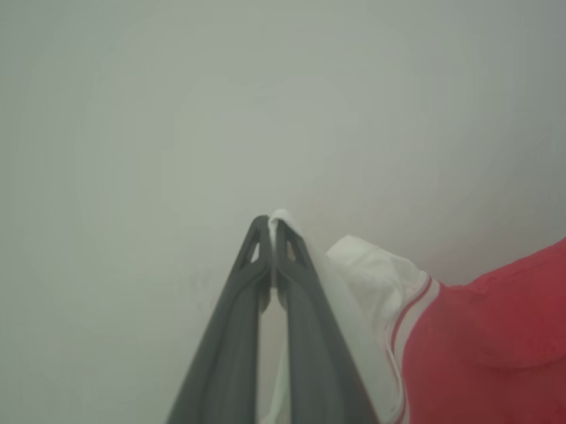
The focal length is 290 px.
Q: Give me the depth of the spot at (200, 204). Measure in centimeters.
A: about 28.8 cm
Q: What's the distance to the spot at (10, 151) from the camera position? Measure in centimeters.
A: about 24.3 cm
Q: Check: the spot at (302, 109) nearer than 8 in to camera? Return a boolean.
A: false
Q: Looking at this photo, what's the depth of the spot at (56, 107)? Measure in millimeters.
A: about 245 mm
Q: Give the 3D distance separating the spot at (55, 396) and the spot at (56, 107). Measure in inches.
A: about 11.8 in
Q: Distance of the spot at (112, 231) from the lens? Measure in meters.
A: about 0.272 m
